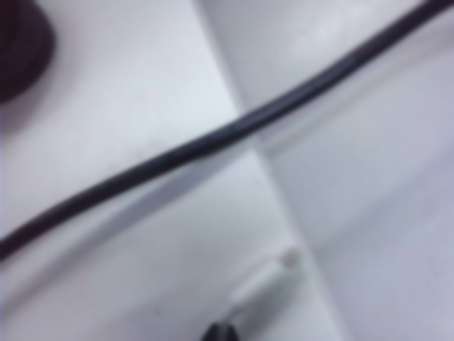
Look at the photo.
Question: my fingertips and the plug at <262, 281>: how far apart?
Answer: ~22 mm.

